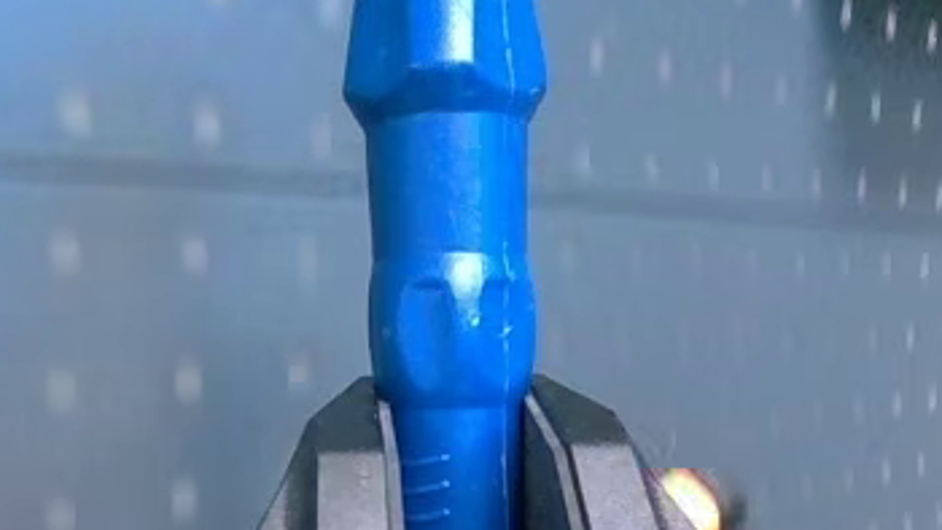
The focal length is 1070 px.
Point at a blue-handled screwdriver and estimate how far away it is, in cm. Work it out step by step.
Position in the image: (445, 60)
Endpoints: (370, 317), (534, 317)
Size in pixels = 534 − 370 = 164 px
Actual size ≈ 2.6 cm
Depth = focal length × actual size ÷ size in pixels = 1070 × 2.6 ÷ 164 = 17.0 cm
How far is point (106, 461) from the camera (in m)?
0.173
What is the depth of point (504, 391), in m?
0.164
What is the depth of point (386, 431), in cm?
16.0
